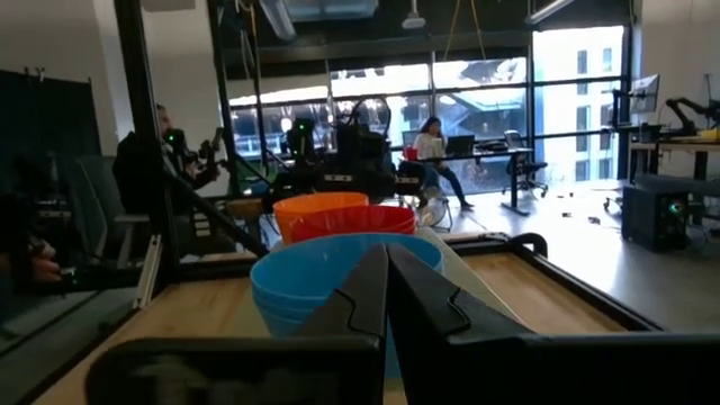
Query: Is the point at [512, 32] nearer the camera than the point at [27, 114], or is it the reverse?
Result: the point at [27, 114]
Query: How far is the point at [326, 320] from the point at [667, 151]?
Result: about 4.29m
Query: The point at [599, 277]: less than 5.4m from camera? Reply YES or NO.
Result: YES
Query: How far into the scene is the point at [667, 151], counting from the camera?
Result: about 3.27m
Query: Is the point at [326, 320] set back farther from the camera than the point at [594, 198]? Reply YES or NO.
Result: NO
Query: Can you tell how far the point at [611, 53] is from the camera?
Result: about 4.87m
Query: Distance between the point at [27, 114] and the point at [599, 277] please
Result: about 4.26m
